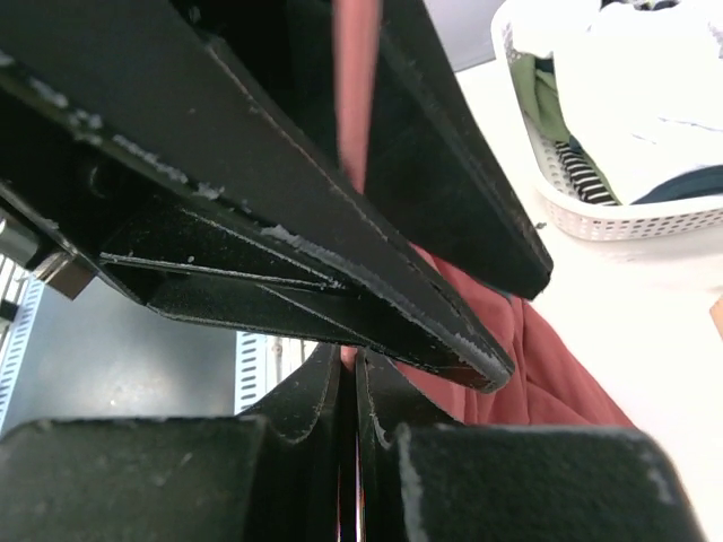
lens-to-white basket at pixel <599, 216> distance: 0.370 metres
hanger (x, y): hanger not found
